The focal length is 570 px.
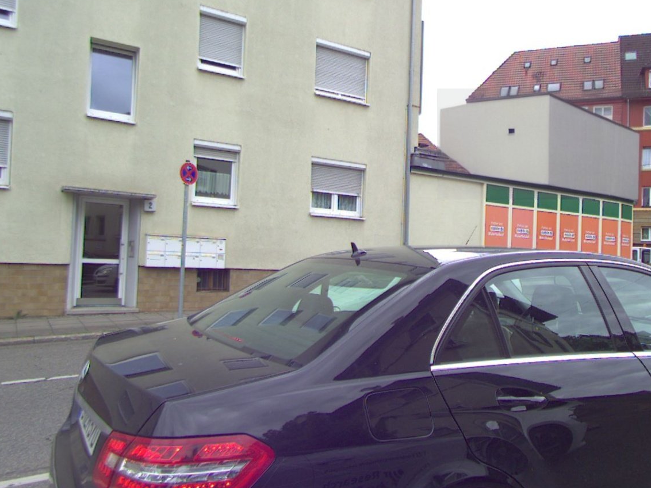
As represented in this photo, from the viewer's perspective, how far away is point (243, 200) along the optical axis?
523 inches

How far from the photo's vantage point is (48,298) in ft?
37.2

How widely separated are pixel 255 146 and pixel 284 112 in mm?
1142

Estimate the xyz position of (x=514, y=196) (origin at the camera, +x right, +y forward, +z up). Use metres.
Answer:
(6.09, 17.81, 1.45)

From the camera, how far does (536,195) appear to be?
18.4m

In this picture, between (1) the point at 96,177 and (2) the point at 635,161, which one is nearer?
(1) the point at 96,177

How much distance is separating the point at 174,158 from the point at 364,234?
204 inches

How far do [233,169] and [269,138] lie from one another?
1.13m

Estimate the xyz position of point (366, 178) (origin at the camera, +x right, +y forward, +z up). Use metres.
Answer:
(1.09, 14.97, 1.67)

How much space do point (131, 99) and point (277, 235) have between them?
430 centimetres

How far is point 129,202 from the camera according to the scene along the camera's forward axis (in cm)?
1226

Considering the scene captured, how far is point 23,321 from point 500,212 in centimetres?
1319

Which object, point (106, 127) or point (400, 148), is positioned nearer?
point (106, 127)

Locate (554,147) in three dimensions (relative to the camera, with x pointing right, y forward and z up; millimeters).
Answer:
(20302, 49040, 8215)

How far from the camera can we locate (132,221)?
1220 centimetres

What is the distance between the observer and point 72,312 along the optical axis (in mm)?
11319

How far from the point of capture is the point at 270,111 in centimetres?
1361

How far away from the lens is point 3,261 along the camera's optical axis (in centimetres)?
1097

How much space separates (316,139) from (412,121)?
3162 mm

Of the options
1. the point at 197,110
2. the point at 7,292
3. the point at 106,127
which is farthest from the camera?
the point at 197,110

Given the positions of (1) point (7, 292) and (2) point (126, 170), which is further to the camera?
(2) point (126, 170)

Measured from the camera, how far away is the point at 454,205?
16.6 meters

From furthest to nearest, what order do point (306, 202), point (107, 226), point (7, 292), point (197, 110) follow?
point (107, 226) > point (306, 202) > point (197, 110) > point (7, 292)
